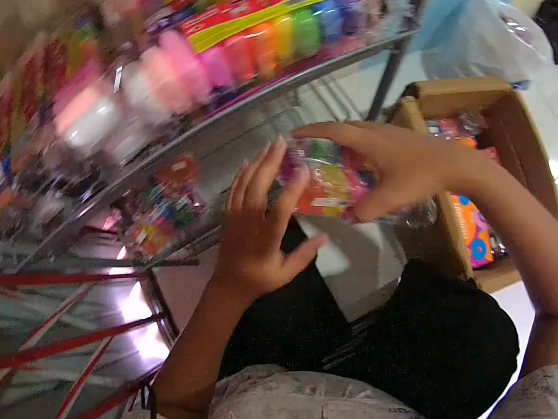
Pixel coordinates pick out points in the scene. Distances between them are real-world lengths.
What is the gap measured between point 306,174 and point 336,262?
43.8cm

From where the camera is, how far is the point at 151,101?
0.162m

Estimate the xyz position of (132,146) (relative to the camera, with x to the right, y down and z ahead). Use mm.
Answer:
(-123, -54, 217)

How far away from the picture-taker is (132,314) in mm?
683

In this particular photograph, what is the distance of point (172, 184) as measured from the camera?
0.417m

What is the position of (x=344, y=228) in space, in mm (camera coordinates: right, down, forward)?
(184, 54, 796)

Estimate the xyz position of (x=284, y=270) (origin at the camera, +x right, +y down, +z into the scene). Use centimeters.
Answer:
(0.6, 5.9, 28.0)

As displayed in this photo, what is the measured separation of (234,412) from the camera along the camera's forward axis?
220 mm

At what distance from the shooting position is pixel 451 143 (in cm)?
20.2

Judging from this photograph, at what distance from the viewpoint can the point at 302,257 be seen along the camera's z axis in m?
0.278

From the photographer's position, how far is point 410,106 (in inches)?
17.70

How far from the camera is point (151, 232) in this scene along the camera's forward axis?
1.362 ft

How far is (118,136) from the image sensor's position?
19.5cm
